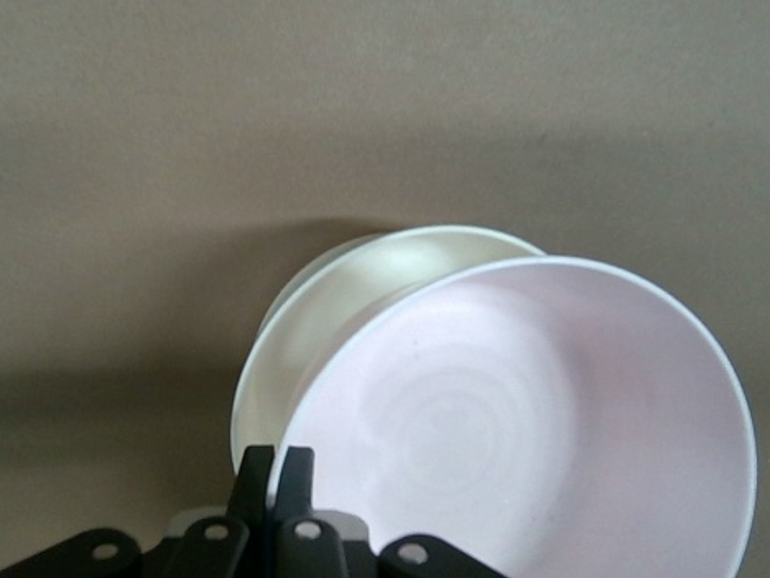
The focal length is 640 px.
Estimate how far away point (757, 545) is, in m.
0.29
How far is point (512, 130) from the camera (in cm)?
21.5
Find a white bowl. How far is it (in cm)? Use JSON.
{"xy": [540, 414], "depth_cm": 19.3}
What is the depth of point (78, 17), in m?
0.18
